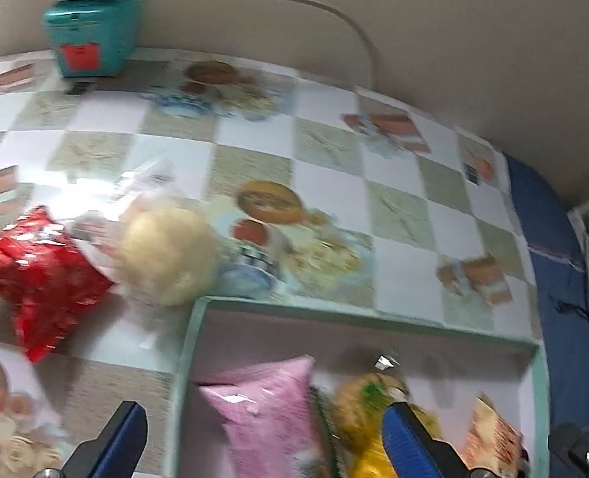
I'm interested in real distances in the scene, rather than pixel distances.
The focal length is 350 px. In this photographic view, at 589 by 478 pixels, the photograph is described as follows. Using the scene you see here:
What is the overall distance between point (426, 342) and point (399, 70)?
31.4cm

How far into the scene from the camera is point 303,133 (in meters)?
0.322

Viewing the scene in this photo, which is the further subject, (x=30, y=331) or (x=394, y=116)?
(x=394, y=116)

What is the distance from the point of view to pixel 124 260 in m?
0.181

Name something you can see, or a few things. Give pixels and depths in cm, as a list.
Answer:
- red packet (39, 279): 15.3 cm

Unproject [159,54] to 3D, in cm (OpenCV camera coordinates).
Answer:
(-14.1, -21.5, 33.7)

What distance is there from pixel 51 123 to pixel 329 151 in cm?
25.5

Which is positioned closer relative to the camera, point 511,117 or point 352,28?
point 352,28

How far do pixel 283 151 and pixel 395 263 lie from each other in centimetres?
13.3

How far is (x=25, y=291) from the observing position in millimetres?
152

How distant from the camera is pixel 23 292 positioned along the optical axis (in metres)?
0.152

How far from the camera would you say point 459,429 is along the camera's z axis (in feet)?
0.721

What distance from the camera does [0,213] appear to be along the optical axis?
19.9 cm

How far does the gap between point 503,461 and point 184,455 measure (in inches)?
8.28

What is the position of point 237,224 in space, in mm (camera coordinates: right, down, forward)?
(-40, -11, 250)

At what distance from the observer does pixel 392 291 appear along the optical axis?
26.2 cm

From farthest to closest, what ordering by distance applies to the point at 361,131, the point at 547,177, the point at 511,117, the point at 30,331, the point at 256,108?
the point at 547,177 > the point at 511,117 > the point at 361,131 > the point at 256,108 > the point at 30,331

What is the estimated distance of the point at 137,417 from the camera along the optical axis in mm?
90
